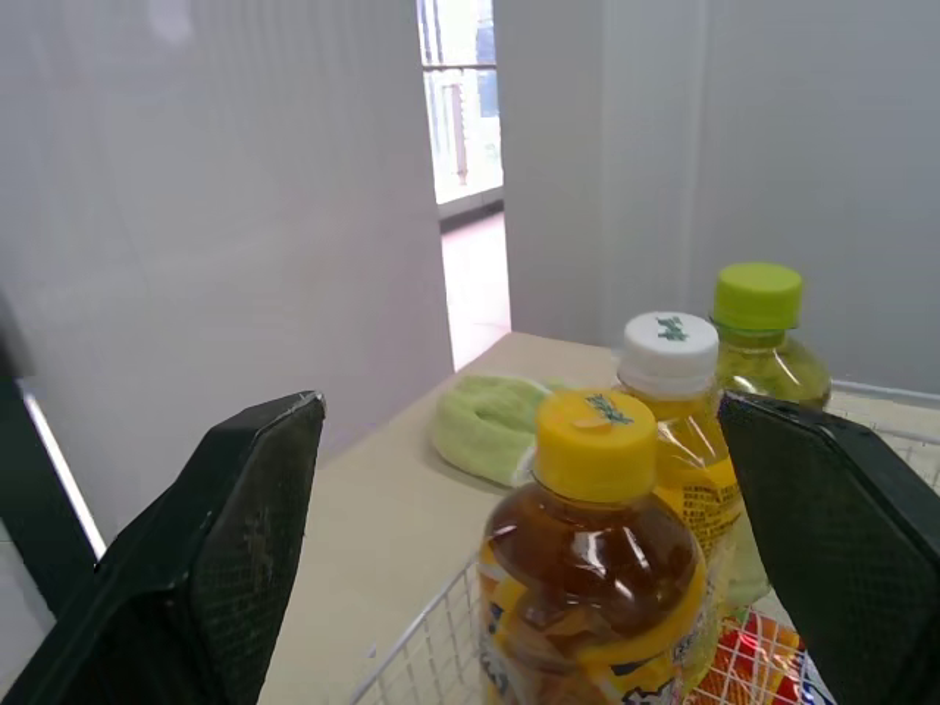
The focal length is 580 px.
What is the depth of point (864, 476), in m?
0.07
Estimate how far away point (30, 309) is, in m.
0.52
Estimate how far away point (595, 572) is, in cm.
13.5
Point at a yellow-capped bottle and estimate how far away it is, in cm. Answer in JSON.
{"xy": [592, 569], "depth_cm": 13.5}
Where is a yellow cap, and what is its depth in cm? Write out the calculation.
Pixel: (595, 434)
Edge pixels: (536, 446), (655, 446)
Size in the image = 655 - 536 = 119 px
Physical size ≈ 2.8 cm
Distance from the camera = focal length · physical size / size in the image = 580 · 2.8 / 119 = 13.6 cm
